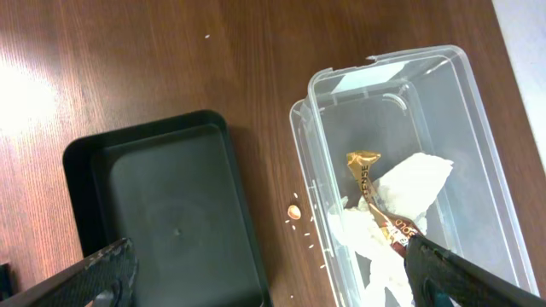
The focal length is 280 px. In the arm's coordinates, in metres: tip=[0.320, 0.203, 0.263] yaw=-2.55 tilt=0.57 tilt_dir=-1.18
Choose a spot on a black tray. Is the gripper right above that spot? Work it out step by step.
Black tray: pixel (152, 173)
Going straight down, the gripper lands at: (246, 201)
Error right in the image ≈ -0.121 m
Error up in the image ≈ 0.035 m
Image right, in the arm's axes = (cos(yaw), sin(yaw)) = (cos(-2.55), sin(-2.55)) = (-0.830, -0.558)
Image up, in the arm's axes = (-sin(yaw), cos(yaw)) = (0.558, -0.830)
Move = error right · image right + error up · image up = -0.121 · (-0.830, -0.558) + 0.035 · (0.558, -0.830) = (0.120, 0.038) m
Goal = tip + move = (0.320, 0.203) + (0.120, 0.038) = (0.440, 0.241) m
Length of the move = √(0.120² + 0.038²) = 0.126 m
Lined up (within 0.02 m)? 0.126 ≥ 0.02, so no
